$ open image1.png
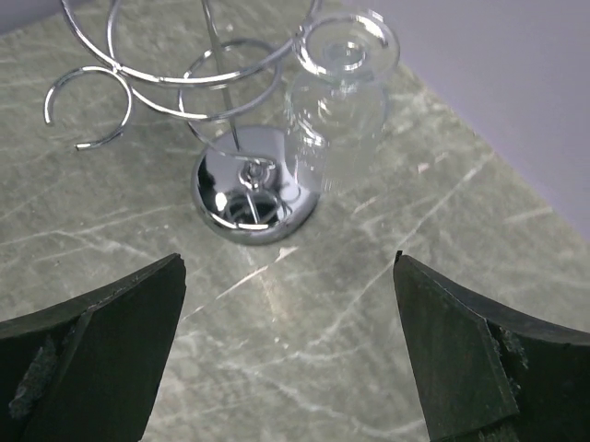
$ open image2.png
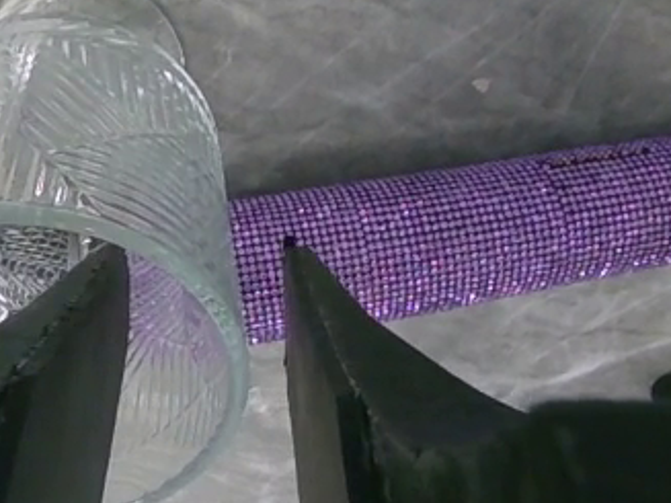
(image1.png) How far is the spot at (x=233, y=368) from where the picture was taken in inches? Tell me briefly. It's roughly 13.6 inches from the lens.
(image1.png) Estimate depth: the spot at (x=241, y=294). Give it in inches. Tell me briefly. That's 14.8 inches.
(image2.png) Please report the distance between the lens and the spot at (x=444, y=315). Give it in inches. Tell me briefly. Roughly 11.3 inches from the viewpoint.
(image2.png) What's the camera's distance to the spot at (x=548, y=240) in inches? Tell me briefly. About 8.9 inches from the camera.
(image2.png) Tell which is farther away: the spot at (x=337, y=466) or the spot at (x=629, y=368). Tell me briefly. That would be the spot at (x=629, y=368).
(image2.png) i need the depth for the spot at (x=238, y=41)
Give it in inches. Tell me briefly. Close to 8.2 inches.
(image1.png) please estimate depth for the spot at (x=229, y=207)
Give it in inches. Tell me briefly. The camera is 15.6 inches from the spot at (x=229, y=207).
